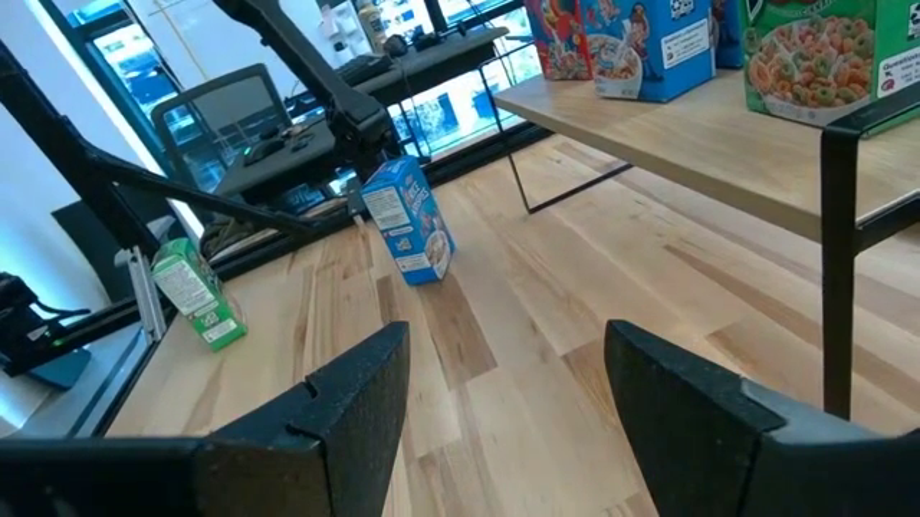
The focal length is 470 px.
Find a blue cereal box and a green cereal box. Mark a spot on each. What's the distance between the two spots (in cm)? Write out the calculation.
Blue cereal box: pixel (397, 196), depth ≈ 45.9 cm
Green cereal box: pixel (187, 279), depth ≈ 51.4 cm
Difference across the image ≈ 25.7 cm
Depth difference = 51.4 - 45.9 = 5.5 cm
Distance = √(difference across the image² + depth difference²) = √(25.7² + 5.5²) = 26.3 cm
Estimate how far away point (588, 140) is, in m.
0.309
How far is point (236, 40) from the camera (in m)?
3.119
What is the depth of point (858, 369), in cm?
26.2
